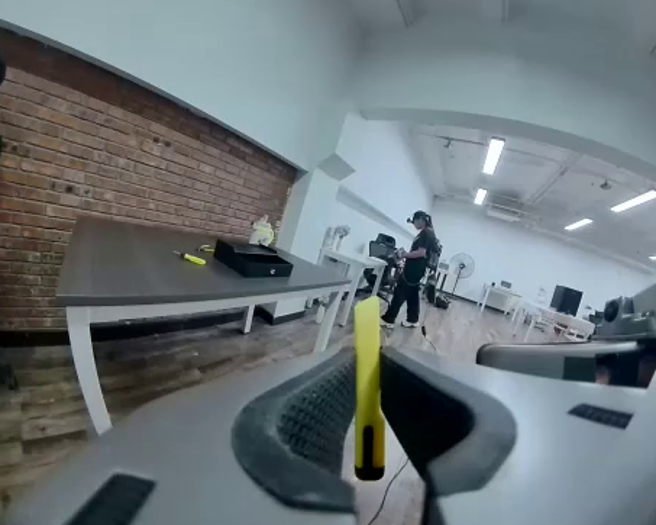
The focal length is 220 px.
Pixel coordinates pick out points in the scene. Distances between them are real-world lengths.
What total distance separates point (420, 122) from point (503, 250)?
536.0 centimetres

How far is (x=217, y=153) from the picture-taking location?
49.85 inches

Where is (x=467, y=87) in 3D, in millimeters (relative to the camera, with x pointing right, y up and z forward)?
(1009, 1318, 1132)

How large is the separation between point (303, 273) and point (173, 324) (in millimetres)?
1094

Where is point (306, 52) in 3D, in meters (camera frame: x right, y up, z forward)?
(-0.227, 1.571, 1.249)

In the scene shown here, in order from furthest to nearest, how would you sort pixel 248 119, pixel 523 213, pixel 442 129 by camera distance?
1. pixel 523 213
2. pixel 442 129
3. pixel 248 119

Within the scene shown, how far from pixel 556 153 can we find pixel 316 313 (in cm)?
424.4

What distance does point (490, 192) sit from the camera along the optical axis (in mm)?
4679

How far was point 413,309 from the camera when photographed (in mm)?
2820

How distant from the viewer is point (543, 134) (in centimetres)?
92.1

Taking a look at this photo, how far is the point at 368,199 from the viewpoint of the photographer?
2784 mm

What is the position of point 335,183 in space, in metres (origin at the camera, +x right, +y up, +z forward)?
(0.058, 0.769, 2.044)

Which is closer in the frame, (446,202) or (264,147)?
(264,147)

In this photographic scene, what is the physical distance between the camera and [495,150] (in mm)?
2331

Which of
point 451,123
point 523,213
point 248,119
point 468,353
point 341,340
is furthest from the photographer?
point 523,213

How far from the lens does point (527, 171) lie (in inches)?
114.61

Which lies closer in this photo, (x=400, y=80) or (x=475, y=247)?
(x=400, y=80)

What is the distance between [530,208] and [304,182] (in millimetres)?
6313

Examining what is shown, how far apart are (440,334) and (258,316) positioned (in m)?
2.421

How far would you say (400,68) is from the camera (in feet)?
4.667

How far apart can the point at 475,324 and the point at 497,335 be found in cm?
51.7

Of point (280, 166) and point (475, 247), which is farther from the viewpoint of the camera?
point (475, 247)

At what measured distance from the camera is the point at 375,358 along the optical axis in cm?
11.0
